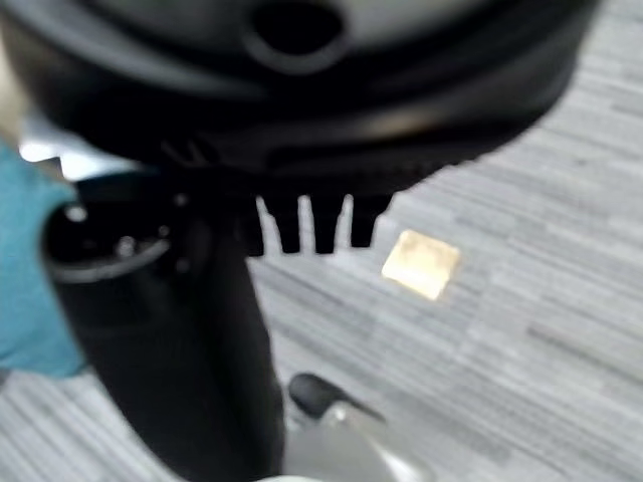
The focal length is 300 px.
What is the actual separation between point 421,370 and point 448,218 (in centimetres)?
31.3

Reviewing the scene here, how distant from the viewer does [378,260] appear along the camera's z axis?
25.29 inches

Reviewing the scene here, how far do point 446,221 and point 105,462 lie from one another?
859 mm

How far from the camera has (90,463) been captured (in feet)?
2.02

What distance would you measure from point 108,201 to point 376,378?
0.59 metres

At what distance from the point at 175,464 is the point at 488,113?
137mm

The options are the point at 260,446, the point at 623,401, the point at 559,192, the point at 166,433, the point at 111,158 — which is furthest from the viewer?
the point at 559,192

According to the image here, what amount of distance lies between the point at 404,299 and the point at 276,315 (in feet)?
0.88

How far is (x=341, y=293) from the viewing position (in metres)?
0.64

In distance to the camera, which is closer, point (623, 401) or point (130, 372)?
point (130, 372)

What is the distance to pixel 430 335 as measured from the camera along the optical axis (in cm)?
58.5

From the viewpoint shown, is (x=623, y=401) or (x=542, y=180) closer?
(x=623, y=401)

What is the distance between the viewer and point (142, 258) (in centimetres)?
6.8

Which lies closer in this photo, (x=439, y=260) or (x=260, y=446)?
(x=260, y=446)

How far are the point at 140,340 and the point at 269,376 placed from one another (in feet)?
0.18

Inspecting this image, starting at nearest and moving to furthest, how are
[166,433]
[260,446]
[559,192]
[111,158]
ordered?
1. [111,158]
2. [166,433]
3. [260,446]
4. [559,192]

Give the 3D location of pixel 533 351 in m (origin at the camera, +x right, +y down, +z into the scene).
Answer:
(0.388, 0.183, 0.552)

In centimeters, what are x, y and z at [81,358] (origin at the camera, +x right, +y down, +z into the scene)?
(-48.0, 21.7, 60.9)

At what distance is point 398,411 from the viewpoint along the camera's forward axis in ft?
1.83

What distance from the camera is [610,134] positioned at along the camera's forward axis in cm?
63.6

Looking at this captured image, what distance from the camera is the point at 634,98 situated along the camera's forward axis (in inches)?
25.48

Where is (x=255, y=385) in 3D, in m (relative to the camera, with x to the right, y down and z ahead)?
(-0.023, 0.048, 0.108)

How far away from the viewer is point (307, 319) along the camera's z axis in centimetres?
63.3
